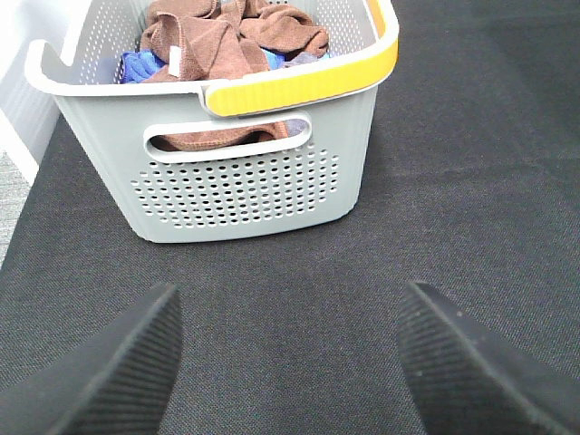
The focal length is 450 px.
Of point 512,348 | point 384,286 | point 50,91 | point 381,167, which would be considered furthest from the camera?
point 381,167

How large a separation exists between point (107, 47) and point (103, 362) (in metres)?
0.465

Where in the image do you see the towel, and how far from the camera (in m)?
(204, 44), 0.479 m

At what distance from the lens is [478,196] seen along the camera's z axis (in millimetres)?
461

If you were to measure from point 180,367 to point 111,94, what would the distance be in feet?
0.708

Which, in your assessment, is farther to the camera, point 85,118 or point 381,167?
point 381,167

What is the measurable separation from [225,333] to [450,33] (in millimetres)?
538

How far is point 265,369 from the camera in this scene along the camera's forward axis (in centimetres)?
35.6

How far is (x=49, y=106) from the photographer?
0.633m

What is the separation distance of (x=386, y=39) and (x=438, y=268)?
0.211 metres

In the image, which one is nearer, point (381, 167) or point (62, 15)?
point (381, 167)

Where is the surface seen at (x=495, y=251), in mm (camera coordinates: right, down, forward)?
(191, 50, 416)

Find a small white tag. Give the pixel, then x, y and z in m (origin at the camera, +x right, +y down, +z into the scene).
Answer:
(172, 62), at (-0.115, -0.133, 0.446)

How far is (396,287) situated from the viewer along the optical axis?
0.397m

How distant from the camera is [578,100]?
0.550m

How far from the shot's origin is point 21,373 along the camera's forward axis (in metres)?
0.361

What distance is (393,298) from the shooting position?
390 mm

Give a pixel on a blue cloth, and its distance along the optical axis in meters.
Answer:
(135, 66), 0.495 meters

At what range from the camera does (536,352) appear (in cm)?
35.5

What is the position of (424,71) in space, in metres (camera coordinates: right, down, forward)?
(0.183, -0.169, 0.603)
